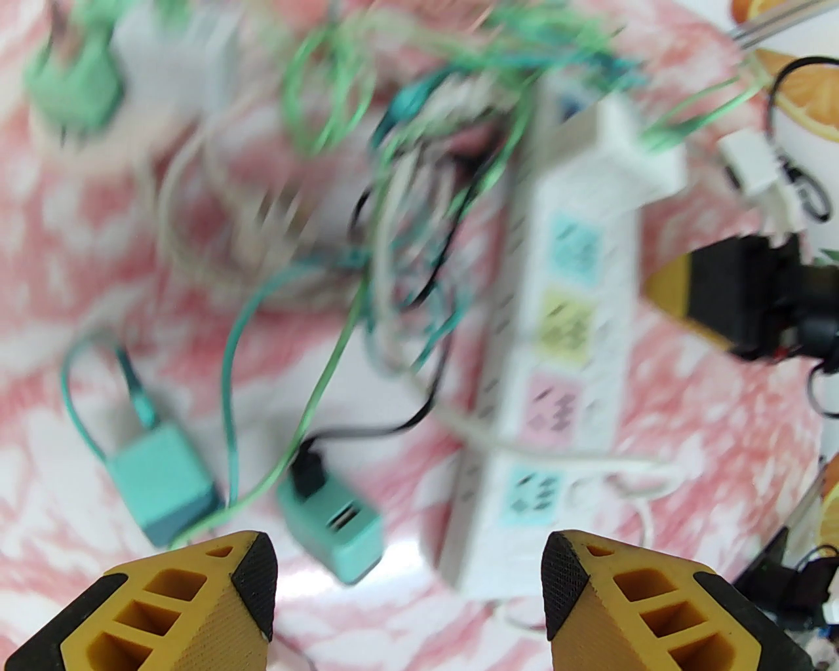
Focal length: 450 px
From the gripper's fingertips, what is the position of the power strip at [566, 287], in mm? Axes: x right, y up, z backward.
(85, 70, -118)
